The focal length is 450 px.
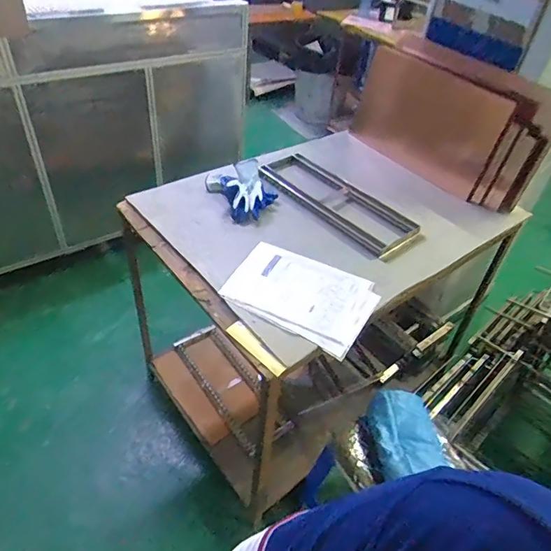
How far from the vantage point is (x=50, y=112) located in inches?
74.20

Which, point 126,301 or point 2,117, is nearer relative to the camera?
point 2,117

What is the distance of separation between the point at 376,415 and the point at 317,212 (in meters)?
0.562

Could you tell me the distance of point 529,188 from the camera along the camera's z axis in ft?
4.886

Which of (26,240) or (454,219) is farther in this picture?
(26,240)

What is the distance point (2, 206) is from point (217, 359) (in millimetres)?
1035

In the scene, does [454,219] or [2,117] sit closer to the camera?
[454,219]

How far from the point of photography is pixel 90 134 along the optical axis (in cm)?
195.3

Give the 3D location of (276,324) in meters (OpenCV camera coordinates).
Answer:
(0.002, 0.105, 0.967)

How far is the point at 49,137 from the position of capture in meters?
1.959

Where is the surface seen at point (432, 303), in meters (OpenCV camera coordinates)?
(0.641, 0.113, 1.858)

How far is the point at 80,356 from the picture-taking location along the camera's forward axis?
5.721 ft

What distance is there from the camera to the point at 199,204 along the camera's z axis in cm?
126.4

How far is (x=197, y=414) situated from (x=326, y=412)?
0.441 metres

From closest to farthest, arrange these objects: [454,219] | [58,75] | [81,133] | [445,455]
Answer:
[445,455], [454,219], [58,75], [81,133]

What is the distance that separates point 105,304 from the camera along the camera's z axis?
6.124 ft

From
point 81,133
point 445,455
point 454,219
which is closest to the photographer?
point 445,455

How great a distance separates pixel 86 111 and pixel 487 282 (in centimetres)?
177.9

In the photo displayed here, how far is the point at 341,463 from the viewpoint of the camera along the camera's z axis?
3.764 feet

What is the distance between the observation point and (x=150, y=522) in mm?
1436

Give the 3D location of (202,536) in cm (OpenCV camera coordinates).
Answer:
(-22.6, 80.7, 140.5)

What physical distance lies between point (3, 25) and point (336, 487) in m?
1.844

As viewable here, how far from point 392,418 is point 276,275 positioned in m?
0.484
